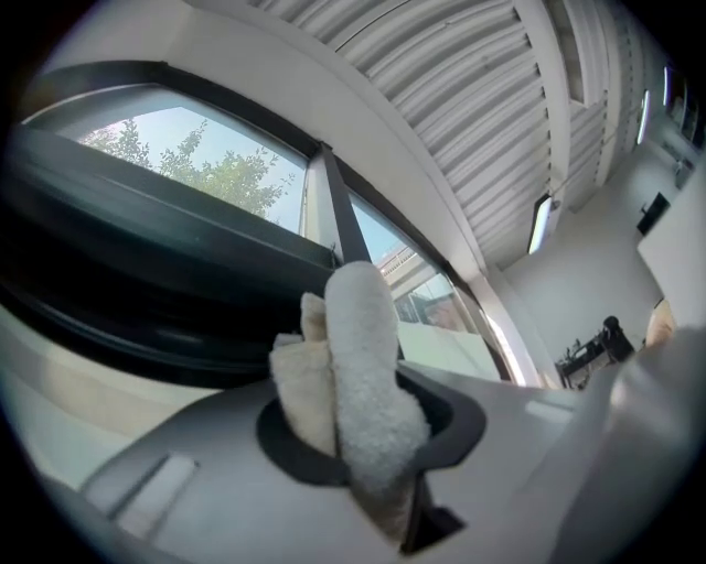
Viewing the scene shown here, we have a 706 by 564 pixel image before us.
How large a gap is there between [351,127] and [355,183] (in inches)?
11.64

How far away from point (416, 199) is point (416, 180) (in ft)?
0.479

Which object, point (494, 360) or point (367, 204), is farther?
point (494, 360)

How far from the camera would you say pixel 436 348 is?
44.4cm

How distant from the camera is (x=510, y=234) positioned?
1879mm

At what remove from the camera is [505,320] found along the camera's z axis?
177.7 cm

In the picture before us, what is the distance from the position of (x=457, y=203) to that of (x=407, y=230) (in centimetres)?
49.1

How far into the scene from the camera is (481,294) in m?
2.118

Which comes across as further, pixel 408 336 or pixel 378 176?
pixel 378 176

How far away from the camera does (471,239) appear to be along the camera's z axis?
156.8 cm

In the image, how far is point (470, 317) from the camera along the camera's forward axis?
52.86 inches

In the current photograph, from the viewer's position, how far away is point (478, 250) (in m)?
1.771

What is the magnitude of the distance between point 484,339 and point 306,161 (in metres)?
1.862

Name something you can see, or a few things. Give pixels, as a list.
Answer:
- cloth (359, 386)

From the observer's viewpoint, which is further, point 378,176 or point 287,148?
point 378,176

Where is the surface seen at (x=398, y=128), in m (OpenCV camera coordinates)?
(0.212, -0.801, 0.687)

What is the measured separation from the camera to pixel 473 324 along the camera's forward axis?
130.6 cm

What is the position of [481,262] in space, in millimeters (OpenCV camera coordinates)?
(1741, -234, 2041)
